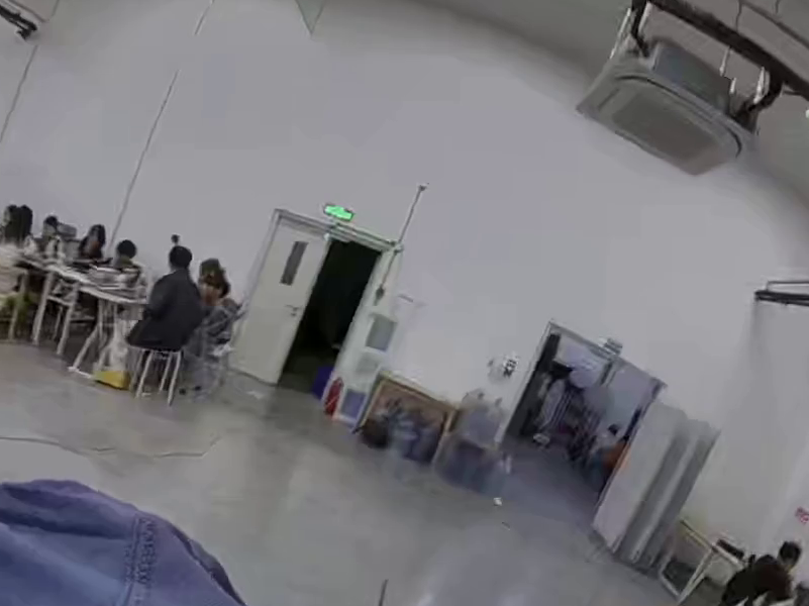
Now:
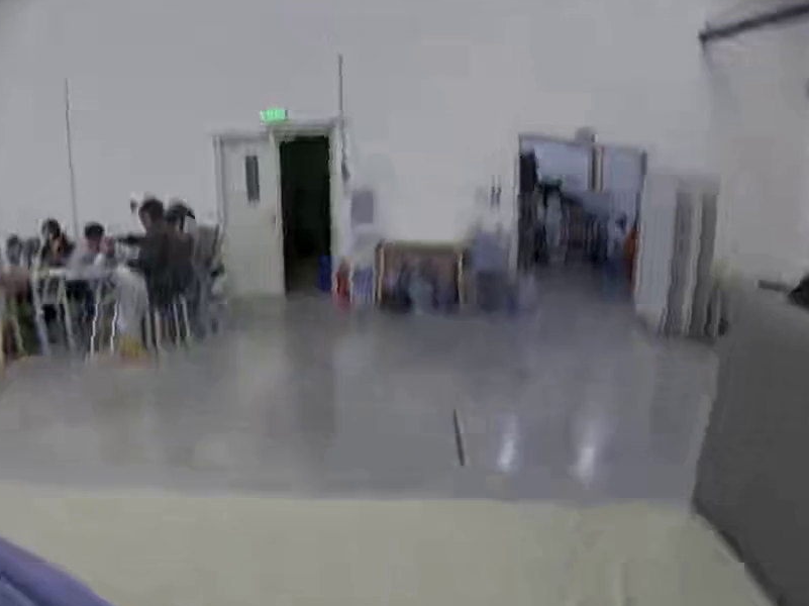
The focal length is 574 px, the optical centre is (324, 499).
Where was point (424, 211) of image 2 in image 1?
[435, 362]
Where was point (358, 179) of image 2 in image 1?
[387, 306]
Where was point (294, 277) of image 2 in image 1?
[291, 371]
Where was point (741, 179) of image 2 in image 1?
[742, 430]
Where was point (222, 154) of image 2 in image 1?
[276, 228]
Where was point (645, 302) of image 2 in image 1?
[606, 520]
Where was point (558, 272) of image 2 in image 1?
[536, 453]
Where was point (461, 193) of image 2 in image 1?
[476, 359]
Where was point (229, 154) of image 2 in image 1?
[282, 231]
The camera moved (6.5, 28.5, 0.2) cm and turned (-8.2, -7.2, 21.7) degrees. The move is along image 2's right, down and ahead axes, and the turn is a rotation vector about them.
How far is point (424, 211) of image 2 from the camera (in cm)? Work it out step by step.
In image 1: (435, 362)
Lens distortion: too large to triangulate
Depth ≈ 620.1 cm
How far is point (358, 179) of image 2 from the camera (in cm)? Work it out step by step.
In image 1: (387, 306)
Lens distortion: too large to triangulate
Depth ≈ 607.6 cm
